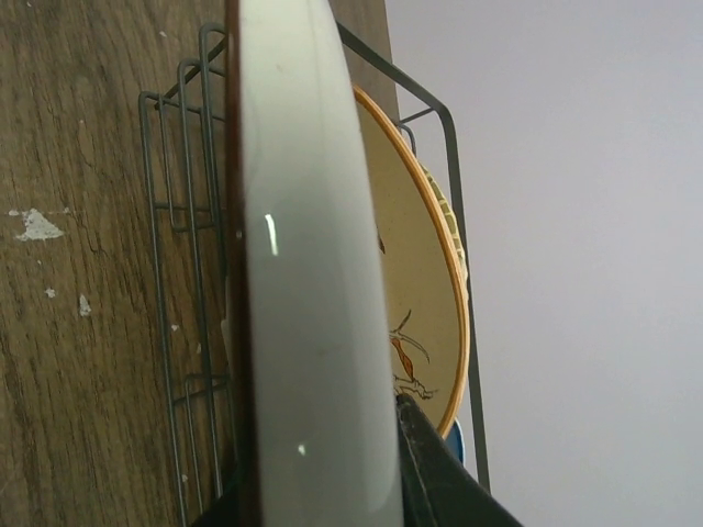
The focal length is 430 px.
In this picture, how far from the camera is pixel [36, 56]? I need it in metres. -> 0.203 m
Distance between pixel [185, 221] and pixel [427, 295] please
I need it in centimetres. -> 17.8 cm
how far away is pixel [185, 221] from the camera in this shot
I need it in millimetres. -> 266 mm
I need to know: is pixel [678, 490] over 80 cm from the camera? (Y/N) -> N
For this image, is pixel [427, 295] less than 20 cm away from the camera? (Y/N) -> Y
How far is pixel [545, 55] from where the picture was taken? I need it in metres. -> 0.468 m
